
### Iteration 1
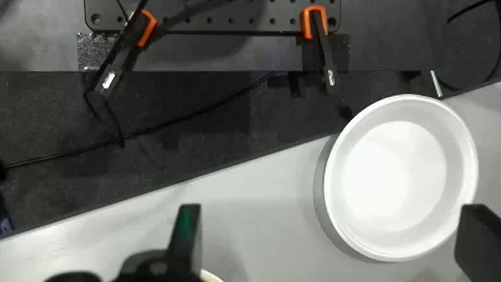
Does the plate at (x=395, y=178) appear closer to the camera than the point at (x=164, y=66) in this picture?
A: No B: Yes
A
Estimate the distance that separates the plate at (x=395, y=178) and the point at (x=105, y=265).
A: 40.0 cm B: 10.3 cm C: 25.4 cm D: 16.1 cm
A
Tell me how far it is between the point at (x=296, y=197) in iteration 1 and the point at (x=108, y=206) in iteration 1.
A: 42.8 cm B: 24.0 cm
B

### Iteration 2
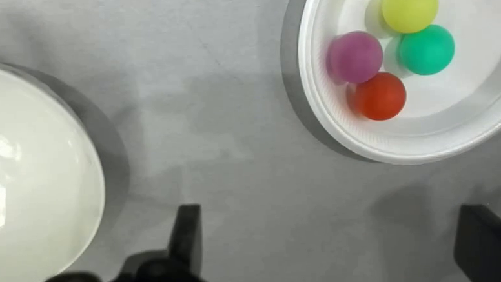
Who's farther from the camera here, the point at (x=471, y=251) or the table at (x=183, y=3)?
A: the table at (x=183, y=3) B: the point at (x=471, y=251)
A
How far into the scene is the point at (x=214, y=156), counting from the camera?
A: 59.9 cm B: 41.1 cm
B
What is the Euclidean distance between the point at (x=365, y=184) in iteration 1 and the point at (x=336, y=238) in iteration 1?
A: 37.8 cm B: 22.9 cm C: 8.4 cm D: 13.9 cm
C
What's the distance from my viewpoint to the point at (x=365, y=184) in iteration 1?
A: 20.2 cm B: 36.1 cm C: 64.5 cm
C
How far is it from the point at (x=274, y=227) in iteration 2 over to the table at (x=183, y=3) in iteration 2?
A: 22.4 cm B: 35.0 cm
A
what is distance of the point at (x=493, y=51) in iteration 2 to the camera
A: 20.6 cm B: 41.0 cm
B
